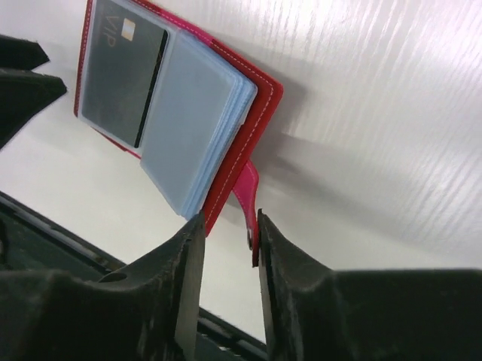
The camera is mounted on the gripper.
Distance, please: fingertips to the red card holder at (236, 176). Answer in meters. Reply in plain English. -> The red card holder at (236, 176) sits 0.029 m from the gripper's fingertips.
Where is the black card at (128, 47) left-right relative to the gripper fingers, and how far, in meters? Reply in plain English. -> The side offset from the fingertips to the black card at (128, 47) works out to 0.066 m left.
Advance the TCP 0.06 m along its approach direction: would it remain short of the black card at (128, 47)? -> yes
